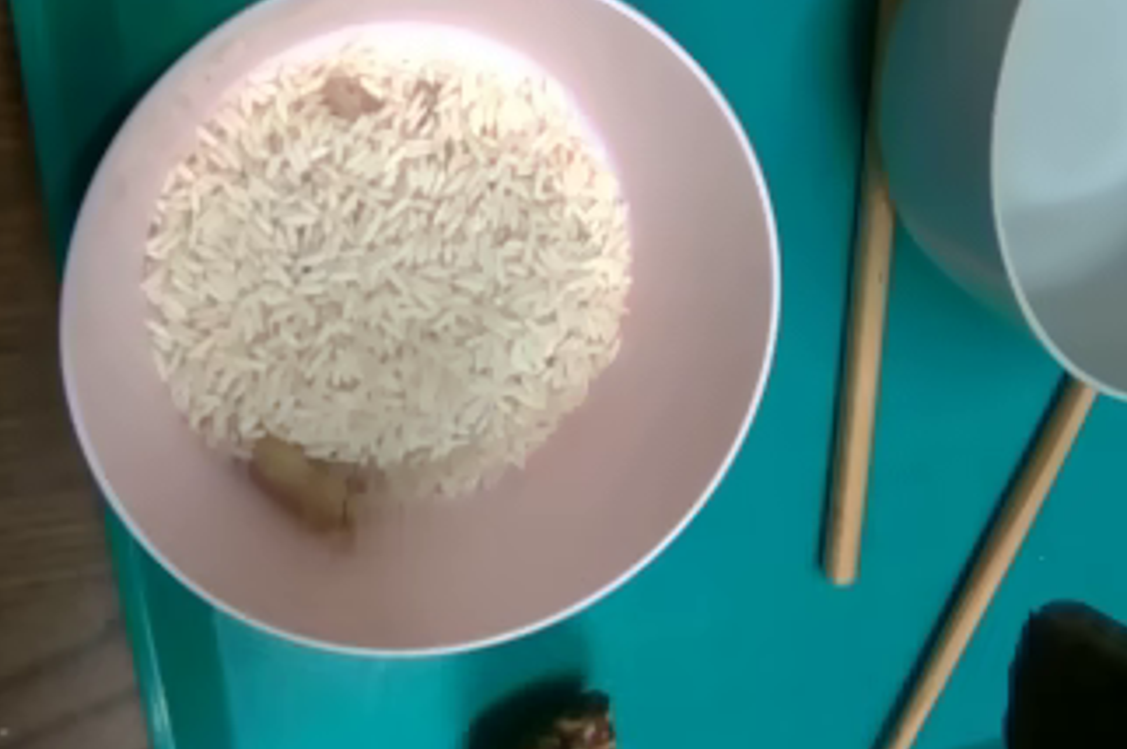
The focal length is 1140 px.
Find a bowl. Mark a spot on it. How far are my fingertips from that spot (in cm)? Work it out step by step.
Where the fingertips would meet: pixel (460, 648), depth ≈ 9.5 cm
Bowl: pixel (474, 568), depth ≈ 21.3 cm
Ahead = object depth - fingertip depth = 21.3 - 9.5 = 11.8 cm
Right of the fingertips ≈ 0.1 cm
Down from the fingertips ≈ 2.7 cm
Straight-line distance = √(ahead² + right² + down²) = √(11.8² + 0.1² + 2.7²) = 12.1 cm
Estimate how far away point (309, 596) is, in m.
0.20
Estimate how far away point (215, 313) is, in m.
0.21
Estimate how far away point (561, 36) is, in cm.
19.8
